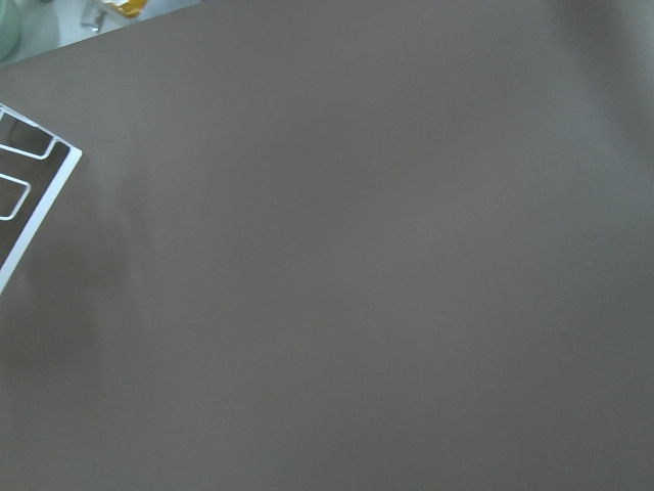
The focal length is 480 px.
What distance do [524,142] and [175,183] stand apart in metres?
0.300

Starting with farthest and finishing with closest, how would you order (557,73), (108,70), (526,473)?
(108,70) > (557,73) > (526,473)

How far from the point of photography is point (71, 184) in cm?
43.1

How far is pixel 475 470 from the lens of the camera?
0.359 metres

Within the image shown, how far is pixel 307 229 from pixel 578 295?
8.71 inches

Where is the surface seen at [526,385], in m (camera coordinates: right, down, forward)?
(0.153, 0.105, 0.364)

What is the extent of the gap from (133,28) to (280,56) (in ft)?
0.480

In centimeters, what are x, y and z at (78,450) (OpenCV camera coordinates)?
(-20.8, 16.9, 39.5)

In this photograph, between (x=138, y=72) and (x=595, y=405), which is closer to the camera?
(x=595, y=405)

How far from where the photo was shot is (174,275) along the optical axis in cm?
40.8

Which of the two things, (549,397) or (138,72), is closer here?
(549,397)

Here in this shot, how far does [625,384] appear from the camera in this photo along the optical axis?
0.357 meters

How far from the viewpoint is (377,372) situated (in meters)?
0.377

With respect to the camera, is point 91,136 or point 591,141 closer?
point 591,141

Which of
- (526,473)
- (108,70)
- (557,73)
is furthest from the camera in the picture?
(108,70)

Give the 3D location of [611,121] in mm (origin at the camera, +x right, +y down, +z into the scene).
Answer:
(232, -104, 386)

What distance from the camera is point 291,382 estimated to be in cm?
38.4

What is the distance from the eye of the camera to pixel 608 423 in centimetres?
35.4

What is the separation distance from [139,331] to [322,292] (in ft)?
0.525

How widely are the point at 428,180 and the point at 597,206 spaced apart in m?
0.134

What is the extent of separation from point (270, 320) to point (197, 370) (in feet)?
0.240

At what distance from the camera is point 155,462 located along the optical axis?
387 millimetres

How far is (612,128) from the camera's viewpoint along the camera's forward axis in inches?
15.18
